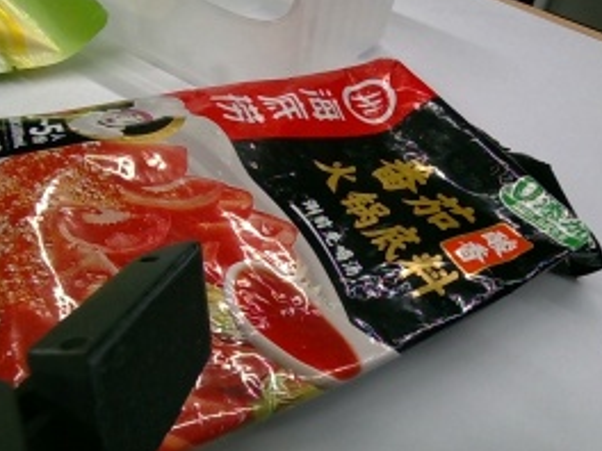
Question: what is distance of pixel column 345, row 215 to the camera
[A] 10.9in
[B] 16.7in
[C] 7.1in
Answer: C

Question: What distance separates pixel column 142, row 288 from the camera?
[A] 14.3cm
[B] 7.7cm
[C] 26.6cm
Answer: B

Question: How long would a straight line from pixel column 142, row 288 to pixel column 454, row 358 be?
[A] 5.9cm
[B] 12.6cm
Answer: B

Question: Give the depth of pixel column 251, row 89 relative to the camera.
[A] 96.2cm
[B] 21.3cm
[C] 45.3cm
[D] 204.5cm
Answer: B

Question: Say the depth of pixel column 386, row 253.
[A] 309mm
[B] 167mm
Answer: B

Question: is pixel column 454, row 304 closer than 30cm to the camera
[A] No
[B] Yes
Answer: B

